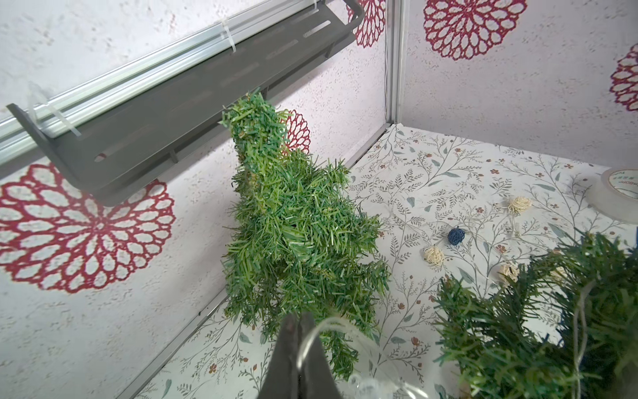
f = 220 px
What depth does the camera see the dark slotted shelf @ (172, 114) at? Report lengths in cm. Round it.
27 cm.
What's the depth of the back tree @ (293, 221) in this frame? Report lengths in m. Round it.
Roughly 0.22 m from the viewpoint.
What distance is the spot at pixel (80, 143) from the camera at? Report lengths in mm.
Maybe 242 mm.
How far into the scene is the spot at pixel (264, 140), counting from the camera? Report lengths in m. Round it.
Somewhere near 0.18 m.
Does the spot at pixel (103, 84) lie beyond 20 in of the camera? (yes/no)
No.
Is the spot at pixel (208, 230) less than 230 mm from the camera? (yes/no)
No.
